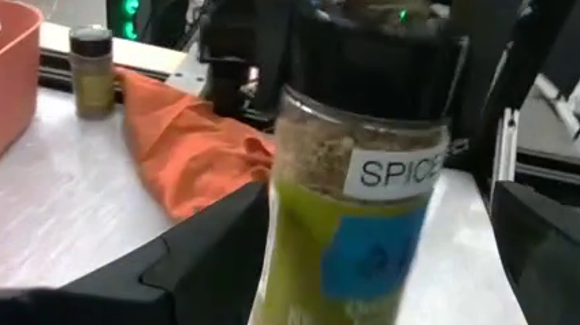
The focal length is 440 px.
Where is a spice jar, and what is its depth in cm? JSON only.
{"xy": [90, 40], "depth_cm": 49.2}
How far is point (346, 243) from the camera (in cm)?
11.1
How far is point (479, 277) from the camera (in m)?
0.468
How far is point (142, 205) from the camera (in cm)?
44.3
